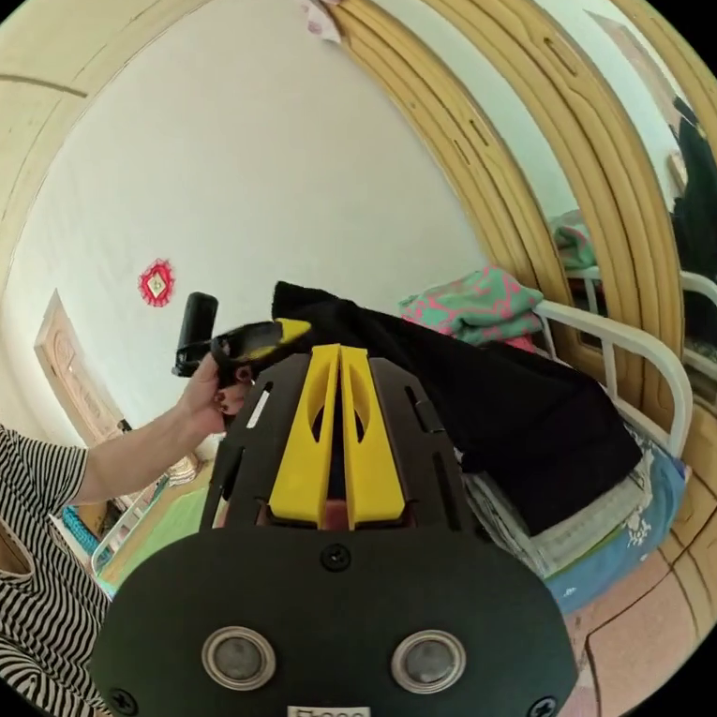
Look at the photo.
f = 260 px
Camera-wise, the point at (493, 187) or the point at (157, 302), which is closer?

point at (493, 187)

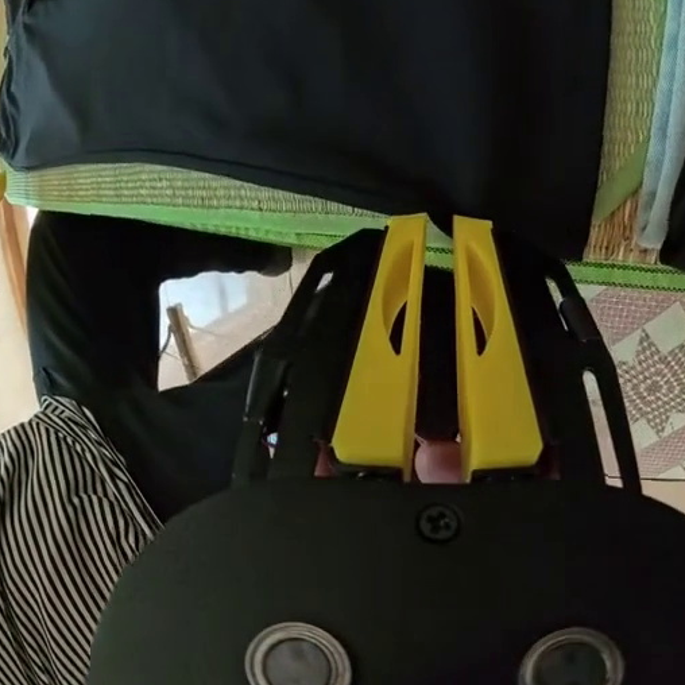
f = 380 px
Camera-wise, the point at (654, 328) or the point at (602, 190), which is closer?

point at (602, 190)

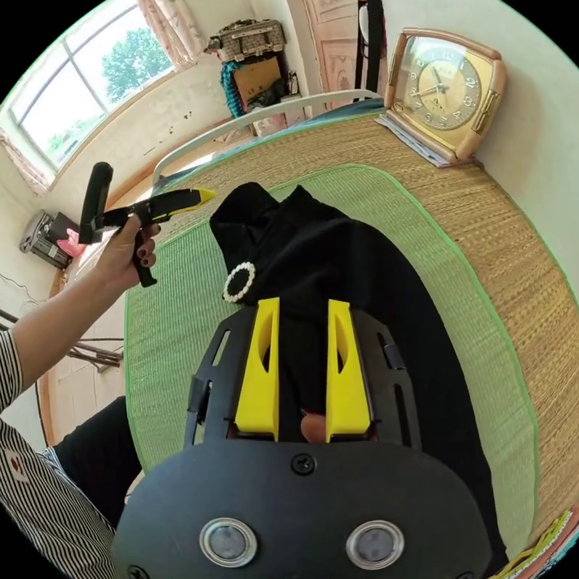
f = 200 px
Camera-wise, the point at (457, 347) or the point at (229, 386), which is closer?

point at (229, 386)

